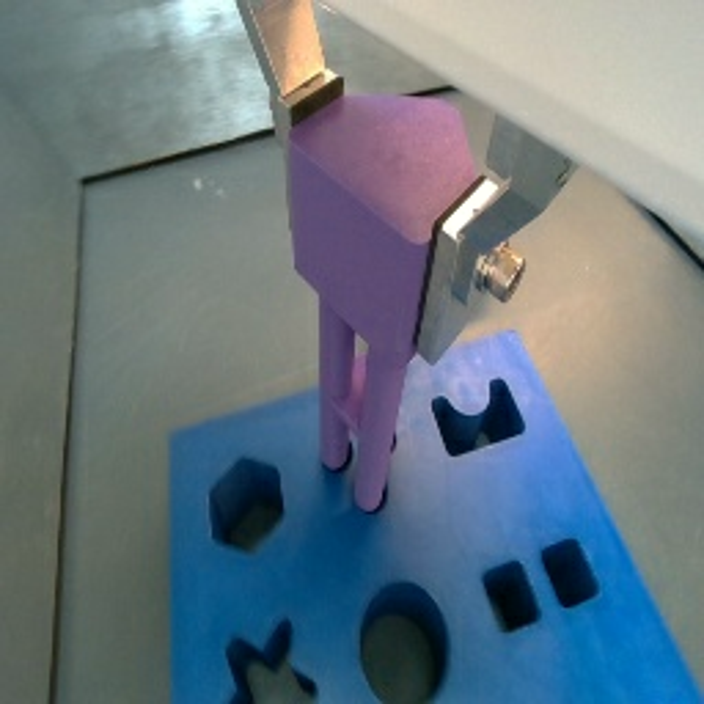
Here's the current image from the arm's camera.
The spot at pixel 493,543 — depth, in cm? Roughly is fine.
That's 22 cm.
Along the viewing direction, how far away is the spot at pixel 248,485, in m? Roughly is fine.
I'd estimate 0.26 m.
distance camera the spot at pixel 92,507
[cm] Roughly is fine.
The spot at pixel 92,507 sits about 29 cm away.
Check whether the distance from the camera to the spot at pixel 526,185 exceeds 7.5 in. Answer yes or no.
No
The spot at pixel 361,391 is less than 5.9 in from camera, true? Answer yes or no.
No
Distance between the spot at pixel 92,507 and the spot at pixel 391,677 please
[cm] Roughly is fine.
Somewhere around 21 cm.
